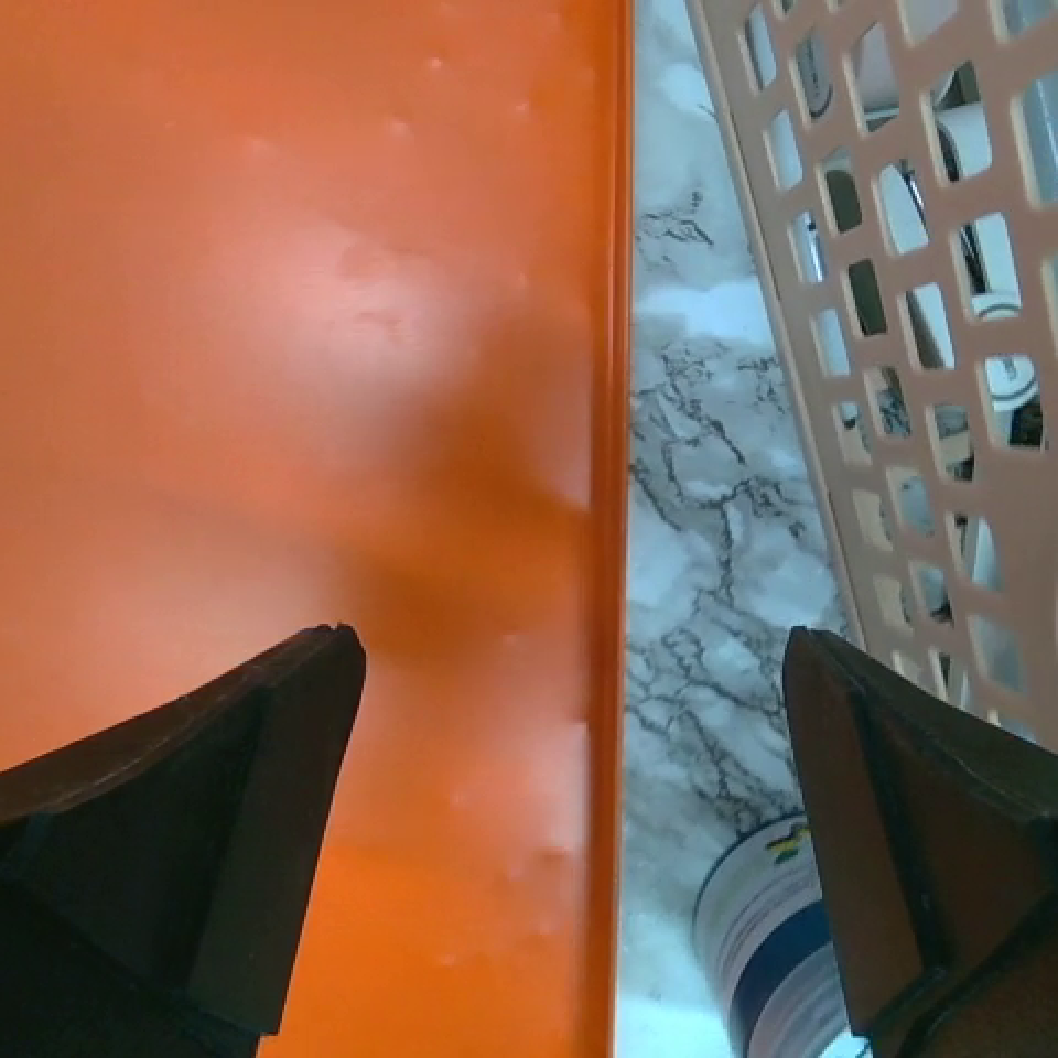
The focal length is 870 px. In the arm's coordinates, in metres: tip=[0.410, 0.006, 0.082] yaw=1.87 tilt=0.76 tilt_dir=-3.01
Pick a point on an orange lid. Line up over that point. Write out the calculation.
Orange lid: pixel (159, 265)
Going straight down, the gripper lands at: (538, 582)
Error right in the picture ~ -0.083 m
Error up in the picture ~ 0.074 m
Picture right, in the arm's axes = (cos(yaw), sin(yaw)) = (cos(1.87), sin(1.87)) = (-0.295, 0.956)
Picture up, in the arm's axes = (-sin(yaw), cos(yaw)) = (-0.956, -0.295)
Move = error right * picture right + error up * picture up = -0.083 * (-0.295, 0.956) + 0.074 * (-0.956, -0.295) = (-0.046, -0.101) m
Target = tip + move = (0.410, 0.006) + (-0.046, -0.101) = (0.364, -0.095) m
Distance to move = sqrt((-0.046)**2 + (-0.101)**2) = 0.111 m
Lined up before moving (within 0.02 m)? 0.111 >= 0.02, so no
